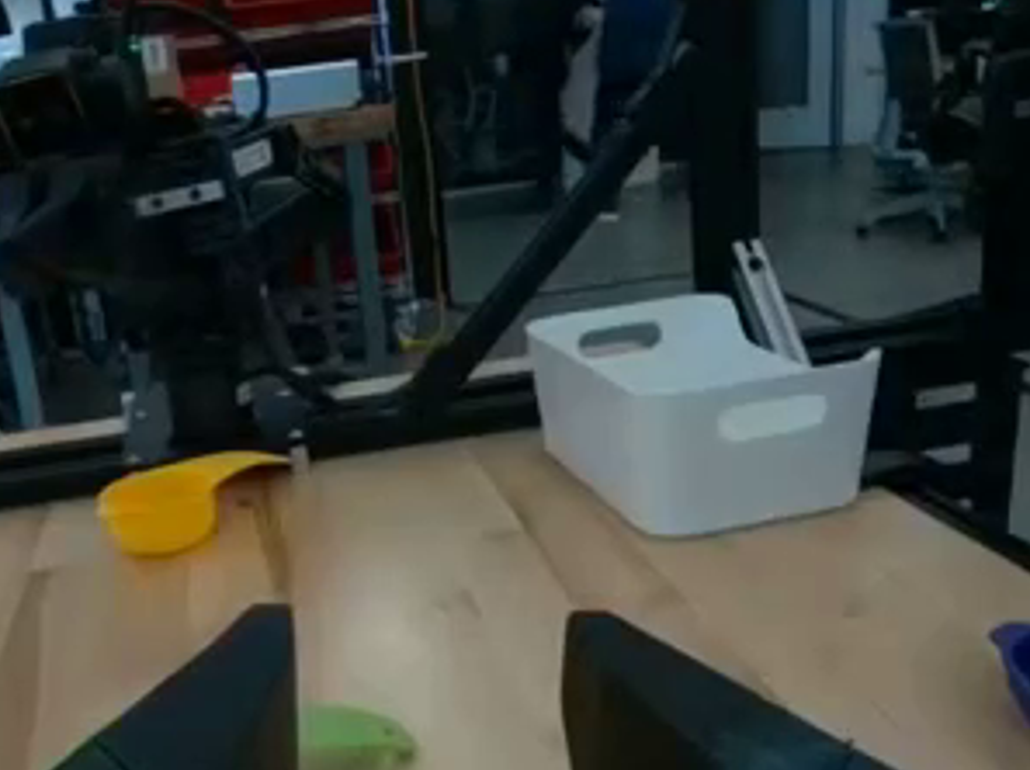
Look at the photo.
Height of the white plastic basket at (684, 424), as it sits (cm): 8.2
